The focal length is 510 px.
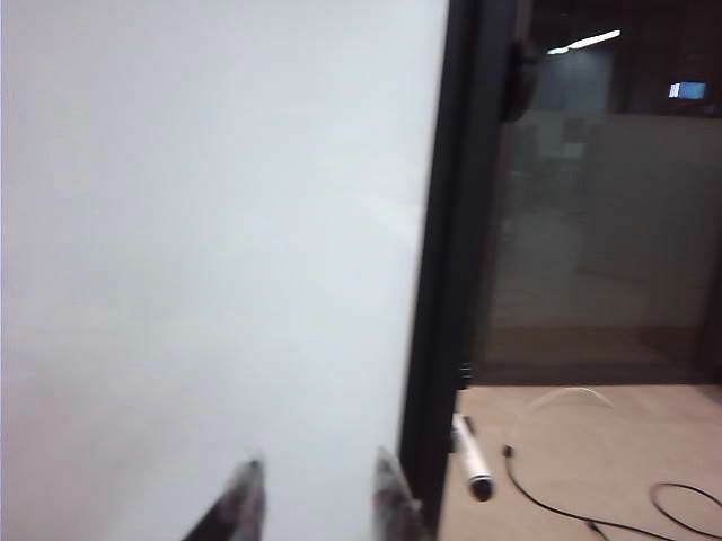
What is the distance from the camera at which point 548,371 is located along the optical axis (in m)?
2.37

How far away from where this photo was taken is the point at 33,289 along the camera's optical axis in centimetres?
31.3

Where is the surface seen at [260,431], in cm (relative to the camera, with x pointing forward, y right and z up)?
(36.0, -7.5, -11.4)

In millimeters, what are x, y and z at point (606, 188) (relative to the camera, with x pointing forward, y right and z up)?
(2205, 1022, 343)

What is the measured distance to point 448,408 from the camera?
0.36 metres

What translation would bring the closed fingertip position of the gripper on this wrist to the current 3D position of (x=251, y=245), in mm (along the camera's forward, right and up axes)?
(228, -65, 52)

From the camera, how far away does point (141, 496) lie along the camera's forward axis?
360 mm

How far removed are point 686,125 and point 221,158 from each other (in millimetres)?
2433

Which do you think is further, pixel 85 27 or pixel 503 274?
pixel 503 274

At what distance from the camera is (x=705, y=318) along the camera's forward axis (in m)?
2.44

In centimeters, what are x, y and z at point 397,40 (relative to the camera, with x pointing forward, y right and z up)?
(30.3, 1.8, 13.5)

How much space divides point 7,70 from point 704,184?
8.565ft

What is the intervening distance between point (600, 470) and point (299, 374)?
1816mm

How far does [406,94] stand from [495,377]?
7.161 feet

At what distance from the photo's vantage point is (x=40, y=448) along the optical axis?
0.34m

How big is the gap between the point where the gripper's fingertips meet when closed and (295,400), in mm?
270

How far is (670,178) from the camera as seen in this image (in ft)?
7.34

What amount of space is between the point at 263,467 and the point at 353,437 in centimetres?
6.7

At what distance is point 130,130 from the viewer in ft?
0.98

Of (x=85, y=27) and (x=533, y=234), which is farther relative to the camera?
(x=533, y=234)

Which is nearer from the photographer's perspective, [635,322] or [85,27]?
[85,27]

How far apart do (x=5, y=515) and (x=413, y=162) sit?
1.198ft

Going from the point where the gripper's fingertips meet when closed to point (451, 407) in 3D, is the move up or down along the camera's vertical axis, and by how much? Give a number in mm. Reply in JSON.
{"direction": "down", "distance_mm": 60}

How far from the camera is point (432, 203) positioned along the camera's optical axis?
326 mm

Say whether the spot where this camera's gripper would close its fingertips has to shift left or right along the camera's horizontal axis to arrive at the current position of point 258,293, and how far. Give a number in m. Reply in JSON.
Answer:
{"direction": "left", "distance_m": 0.062}
